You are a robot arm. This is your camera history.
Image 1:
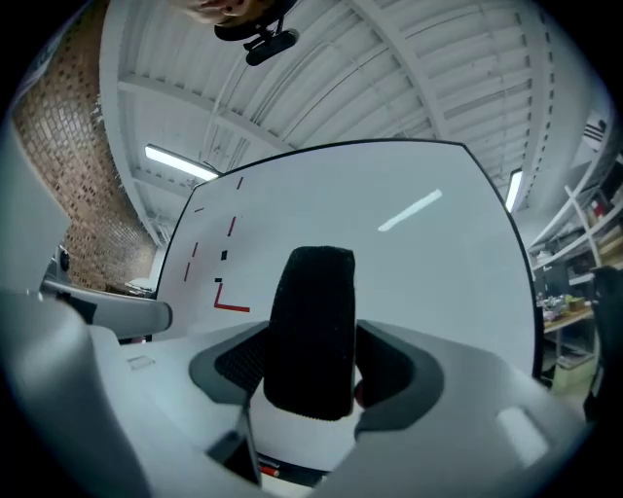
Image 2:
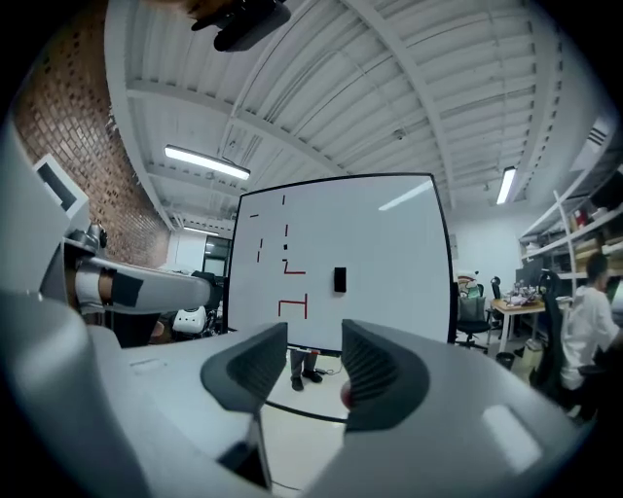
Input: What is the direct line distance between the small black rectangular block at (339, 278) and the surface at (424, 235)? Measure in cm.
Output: 45.5 centimetres.
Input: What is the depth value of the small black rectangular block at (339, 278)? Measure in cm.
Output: 64.4 centimetres.
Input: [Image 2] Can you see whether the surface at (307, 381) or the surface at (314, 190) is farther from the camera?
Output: The surface at (307, 381).
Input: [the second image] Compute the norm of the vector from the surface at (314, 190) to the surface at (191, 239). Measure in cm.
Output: 516.4 centimetres.
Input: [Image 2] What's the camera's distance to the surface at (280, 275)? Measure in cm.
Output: 74.9 centimetres.
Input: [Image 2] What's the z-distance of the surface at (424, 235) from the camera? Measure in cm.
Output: 59.2 centimetres.
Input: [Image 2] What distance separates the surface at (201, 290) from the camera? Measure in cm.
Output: 10.3 centimetres.
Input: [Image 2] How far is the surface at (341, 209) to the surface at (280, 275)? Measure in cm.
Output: 46.4 centimetres.
